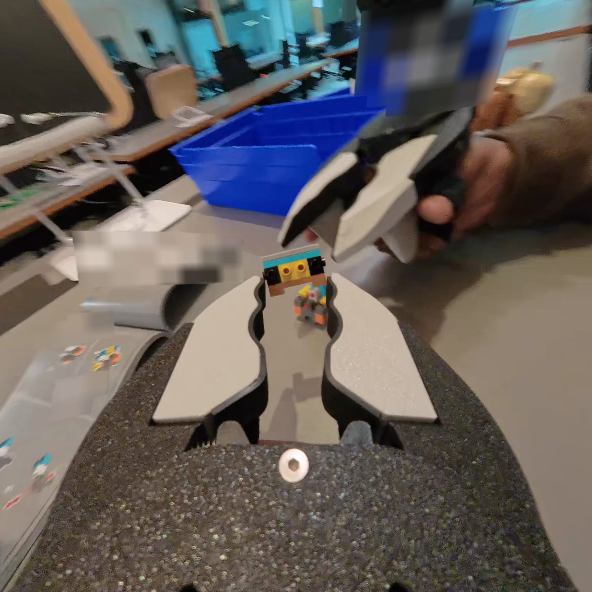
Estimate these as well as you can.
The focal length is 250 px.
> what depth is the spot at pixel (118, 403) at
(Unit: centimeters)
~6.6cm
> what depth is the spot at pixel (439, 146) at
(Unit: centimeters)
~13.3cm
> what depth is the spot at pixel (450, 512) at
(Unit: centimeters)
~4.4cm
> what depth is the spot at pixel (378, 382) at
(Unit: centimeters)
~7.1cm
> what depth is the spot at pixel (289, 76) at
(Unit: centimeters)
~230.8cm
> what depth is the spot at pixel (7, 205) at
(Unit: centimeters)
~139.4cm
